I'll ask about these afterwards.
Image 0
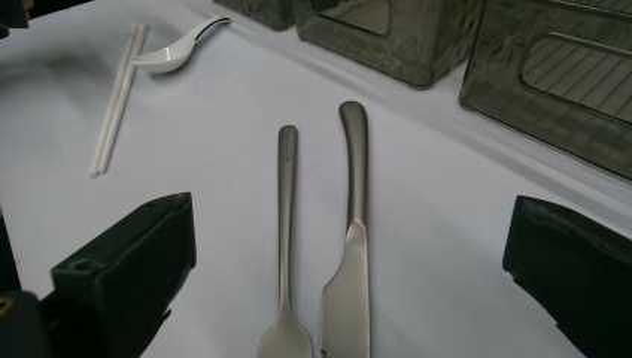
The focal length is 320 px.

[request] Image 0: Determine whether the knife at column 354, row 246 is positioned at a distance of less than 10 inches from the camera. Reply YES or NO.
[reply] YES.
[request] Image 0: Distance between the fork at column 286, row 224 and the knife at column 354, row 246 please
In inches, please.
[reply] 1.5
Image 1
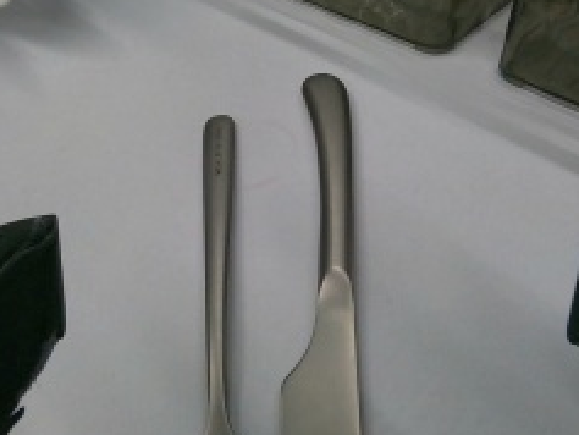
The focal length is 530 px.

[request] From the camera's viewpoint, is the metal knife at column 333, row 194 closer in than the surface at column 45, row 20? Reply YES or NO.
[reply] YES.
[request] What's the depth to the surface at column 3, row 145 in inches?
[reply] 9.2
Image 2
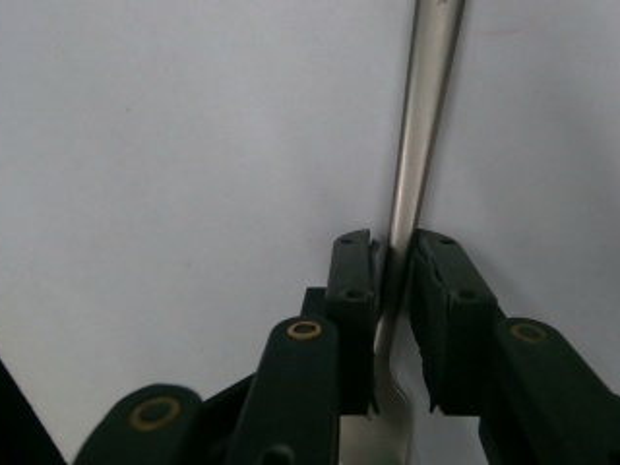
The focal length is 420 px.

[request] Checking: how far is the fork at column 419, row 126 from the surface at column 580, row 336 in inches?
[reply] 2.6
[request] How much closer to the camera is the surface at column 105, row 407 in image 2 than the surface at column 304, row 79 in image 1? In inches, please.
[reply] 4.8
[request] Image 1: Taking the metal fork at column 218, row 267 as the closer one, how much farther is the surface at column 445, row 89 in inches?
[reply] 1.8
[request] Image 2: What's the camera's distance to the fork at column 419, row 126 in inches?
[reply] 3.8
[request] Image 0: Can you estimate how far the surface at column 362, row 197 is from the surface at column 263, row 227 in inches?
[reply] 2.3
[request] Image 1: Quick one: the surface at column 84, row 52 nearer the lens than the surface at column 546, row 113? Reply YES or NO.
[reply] NO.
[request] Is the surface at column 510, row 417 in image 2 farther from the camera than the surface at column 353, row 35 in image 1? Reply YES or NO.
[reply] NO.
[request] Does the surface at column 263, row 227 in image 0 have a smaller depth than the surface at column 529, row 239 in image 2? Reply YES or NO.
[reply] NO.
